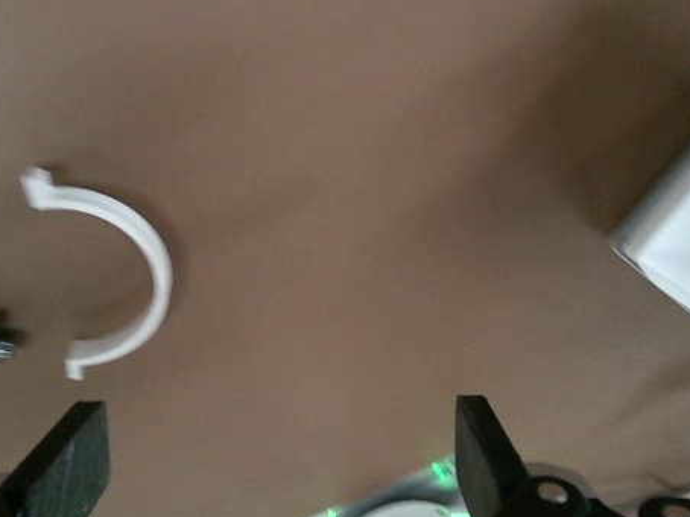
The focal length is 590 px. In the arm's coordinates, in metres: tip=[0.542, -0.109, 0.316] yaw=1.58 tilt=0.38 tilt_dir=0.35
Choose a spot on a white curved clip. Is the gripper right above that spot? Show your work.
White curved clip: pixel (160, 279)
Going straight down, the gripper lands at: (251, 92)
Error right in the image: about -0.088 m
Error up in the image: about -0.154 m
Image right, in the arm's axes = (cos(yaw), sin(yaw)) = (cos(1.58), sin(1.58)) = (-0.009, 1.000)
Image up, in the arm's axes = (-sin(yaw), cos(yaw)) = (-1.000, -0.009)
Move = error right * image right + error up * image up = -0.088 * (-0.009, 1.000) + (-0.154) * (-1.000, -0.009) = (0.155, -0.087) m
Target = tip + move = (0.542, -0.109) + (0.155, -0.087) = (0.697, -0.196) m
Length of the move = sqrt(0.155^2 + (-0.087)^2) = 0.178 m
Lined up (within 0.02 m)? 0.178 >= 0.02, so no
